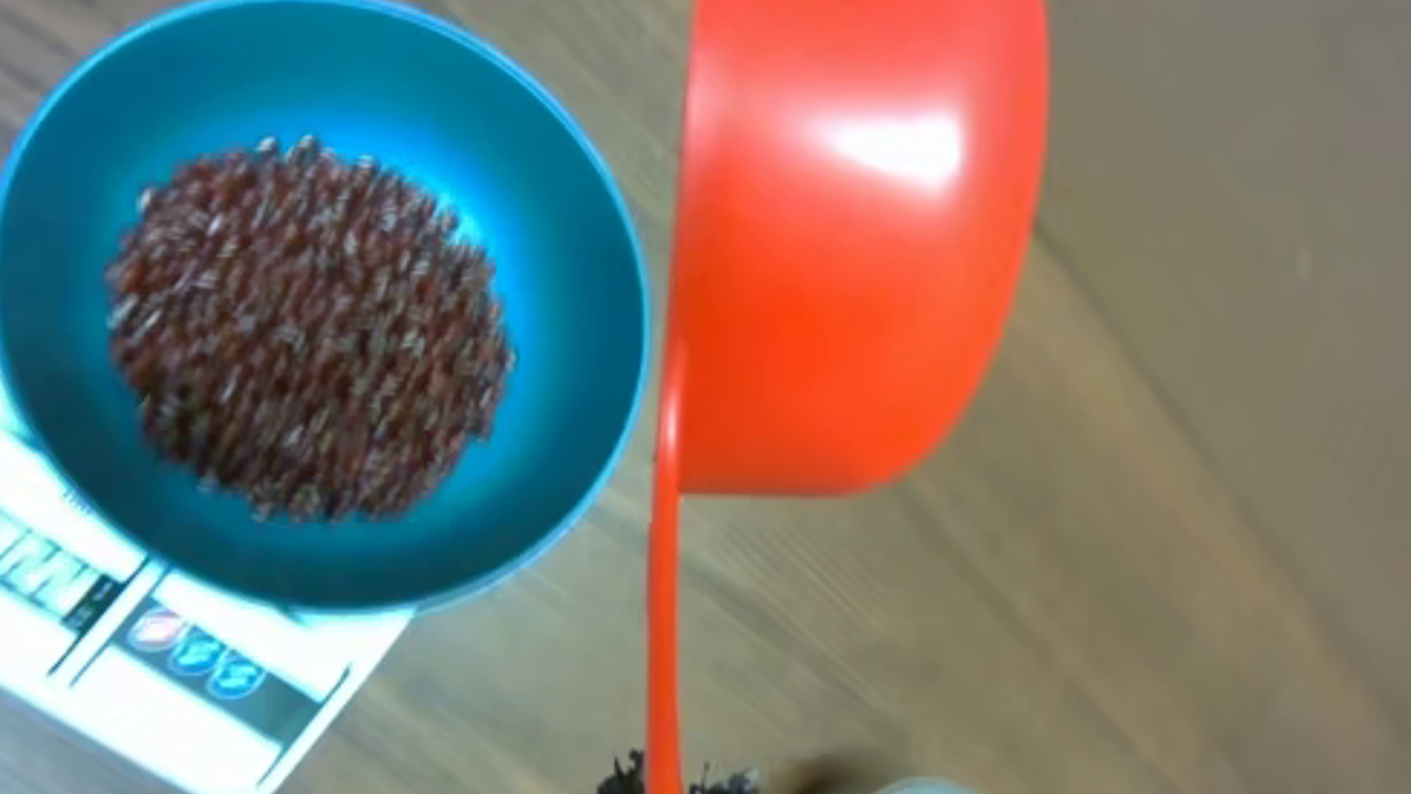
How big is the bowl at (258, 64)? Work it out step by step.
Actual span ≈ 16.1 cm
Opposite edges: (164, 555), (474, 38)
Apparent span = √((474 - 164)² + (555 - 38)²) = 603 px
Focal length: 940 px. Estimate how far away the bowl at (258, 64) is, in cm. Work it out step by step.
Depth = focal length × actual span / apparent span = 940 × 16.1 / 603 = 25.1 cm
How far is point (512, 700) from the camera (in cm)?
36.9
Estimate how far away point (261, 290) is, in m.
0.28
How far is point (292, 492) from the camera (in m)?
0.29
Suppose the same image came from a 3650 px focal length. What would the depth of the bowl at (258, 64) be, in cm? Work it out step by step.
Depth = focal length × actual span / apparent span = 3650 × 16.1 / 603 = 97.5 cm
